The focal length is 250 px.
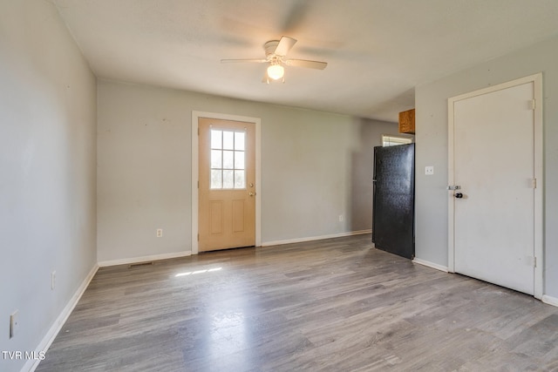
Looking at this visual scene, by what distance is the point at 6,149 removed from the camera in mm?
1246

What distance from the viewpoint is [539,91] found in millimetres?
2324

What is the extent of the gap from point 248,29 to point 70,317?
280 cm

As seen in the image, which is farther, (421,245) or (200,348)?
(421,245)

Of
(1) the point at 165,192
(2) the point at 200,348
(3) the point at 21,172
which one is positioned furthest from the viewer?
(1) the point at 165,192

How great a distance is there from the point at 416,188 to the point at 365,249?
4.15 ft

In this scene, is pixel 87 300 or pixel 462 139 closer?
pixel 87 300

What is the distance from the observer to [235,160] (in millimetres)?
4051

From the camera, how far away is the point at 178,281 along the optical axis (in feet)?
9.00

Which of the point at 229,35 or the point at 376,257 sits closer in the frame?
the point at 229,35

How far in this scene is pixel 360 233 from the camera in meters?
5.23

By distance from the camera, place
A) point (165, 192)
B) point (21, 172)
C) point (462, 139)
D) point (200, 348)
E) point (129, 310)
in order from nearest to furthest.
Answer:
point (21, 172) < point (200, 348) < point (129, 310) < point (462, 139) < point (165, 192)

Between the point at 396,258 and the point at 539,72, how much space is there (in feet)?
8.46

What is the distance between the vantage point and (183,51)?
2.53 meters

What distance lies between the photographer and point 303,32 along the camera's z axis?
2188 mm

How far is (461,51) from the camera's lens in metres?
2.52

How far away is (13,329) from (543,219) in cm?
398

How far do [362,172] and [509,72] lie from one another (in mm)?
2923

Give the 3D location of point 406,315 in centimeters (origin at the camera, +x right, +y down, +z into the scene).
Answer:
(105, 107, 205)

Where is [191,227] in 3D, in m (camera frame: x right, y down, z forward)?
(-1.32, 0.63, 3.74)

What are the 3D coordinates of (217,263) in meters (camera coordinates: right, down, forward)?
(-0.83, 1.05, 3.36)

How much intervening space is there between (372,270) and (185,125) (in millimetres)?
3277

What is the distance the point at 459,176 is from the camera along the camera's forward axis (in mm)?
2941
